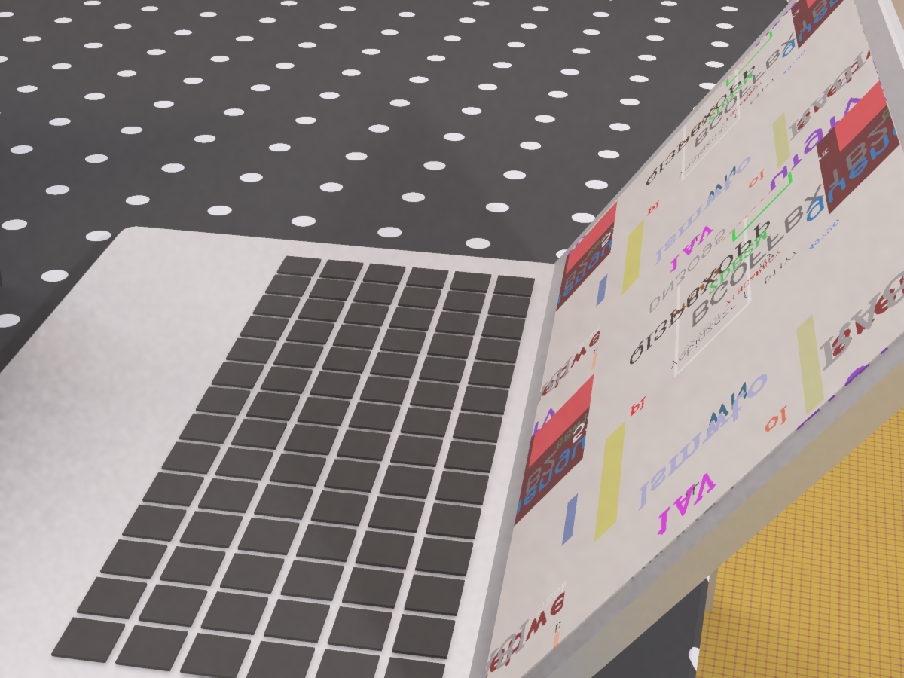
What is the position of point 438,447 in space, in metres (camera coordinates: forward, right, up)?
(0.501, -0.005, -0.038)

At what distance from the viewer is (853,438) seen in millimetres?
308

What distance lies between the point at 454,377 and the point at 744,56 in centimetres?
17.6

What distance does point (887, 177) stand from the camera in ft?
1.198

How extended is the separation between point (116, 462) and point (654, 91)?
491 mm

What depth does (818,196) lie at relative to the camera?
1.310 feet

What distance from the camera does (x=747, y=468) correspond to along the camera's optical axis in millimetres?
329

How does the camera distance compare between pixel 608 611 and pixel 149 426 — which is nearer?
pixel 608 611

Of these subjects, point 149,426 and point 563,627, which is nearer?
point 563,627

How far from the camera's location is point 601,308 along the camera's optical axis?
0.520 m

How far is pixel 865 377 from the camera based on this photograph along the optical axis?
0.307 metres

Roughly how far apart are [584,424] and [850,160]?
118 mm

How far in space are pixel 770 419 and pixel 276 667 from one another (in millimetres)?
160

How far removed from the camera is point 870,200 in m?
0.365

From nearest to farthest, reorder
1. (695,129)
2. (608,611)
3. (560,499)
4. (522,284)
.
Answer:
(608,611) < (560,499) < (695,129) < (522,284)

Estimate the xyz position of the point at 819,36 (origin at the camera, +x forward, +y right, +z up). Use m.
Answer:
(0.497, 0.128, 0.106)

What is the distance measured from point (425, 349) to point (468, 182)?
0.649 ft

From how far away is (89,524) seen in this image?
45.9 cm

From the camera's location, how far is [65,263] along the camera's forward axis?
2.129 feet

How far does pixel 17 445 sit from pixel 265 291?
139 mm

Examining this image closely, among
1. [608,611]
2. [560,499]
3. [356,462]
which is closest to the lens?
[608,611]

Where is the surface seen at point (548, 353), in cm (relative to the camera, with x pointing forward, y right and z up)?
(54.5, 3.7, -0.6)

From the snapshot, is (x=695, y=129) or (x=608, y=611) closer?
(x=608, y=611)
